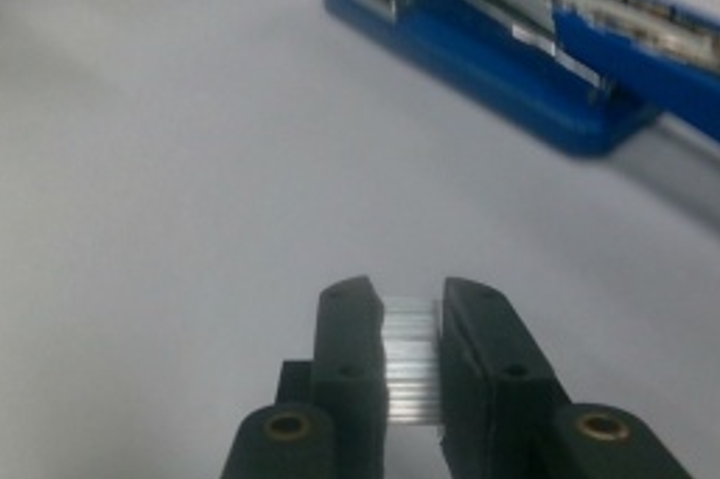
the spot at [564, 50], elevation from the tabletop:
2cm.
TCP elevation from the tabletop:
4cm.
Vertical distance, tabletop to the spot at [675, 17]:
3cm.
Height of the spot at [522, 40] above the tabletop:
2cm.
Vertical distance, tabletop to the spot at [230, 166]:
0cm.
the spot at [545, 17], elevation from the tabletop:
3cm.
